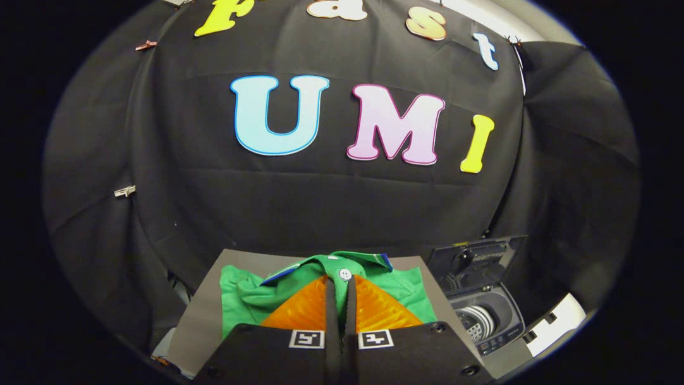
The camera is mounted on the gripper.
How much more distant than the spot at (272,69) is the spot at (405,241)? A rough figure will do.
roughly 375 mm
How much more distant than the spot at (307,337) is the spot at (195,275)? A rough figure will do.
roughly 742 mm
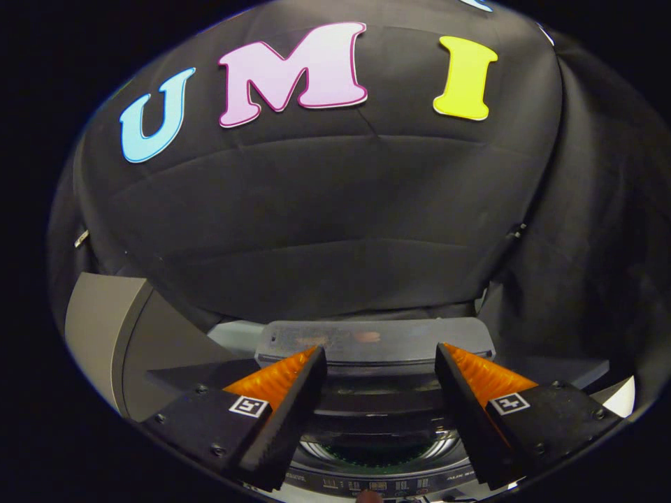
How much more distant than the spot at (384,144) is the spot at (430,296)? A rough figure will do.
roughly 402 mm
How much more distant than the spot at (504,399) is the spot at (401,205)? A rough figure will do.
roughly 552 mm
